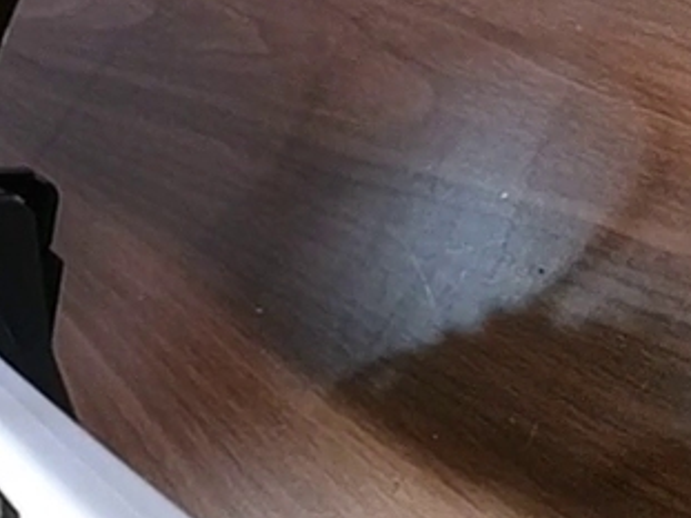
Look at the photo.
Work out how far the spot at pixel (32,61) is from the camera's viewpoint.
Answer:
Somewhere near 0.434 meters.
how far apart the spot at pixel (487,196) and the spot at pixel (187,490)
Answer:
It's about 0.145 meters.
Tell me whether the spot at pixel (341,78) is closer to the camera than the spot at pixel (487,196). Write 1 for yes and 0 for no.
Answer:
0
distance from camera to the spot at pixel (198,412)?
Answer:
Approximately 0.267 meters.
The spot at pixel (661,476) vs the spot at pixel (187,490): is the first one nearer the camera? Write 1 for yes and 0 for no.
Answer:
1
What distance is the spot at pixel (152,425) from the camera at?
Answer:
Its depth is about 0.279 meters.
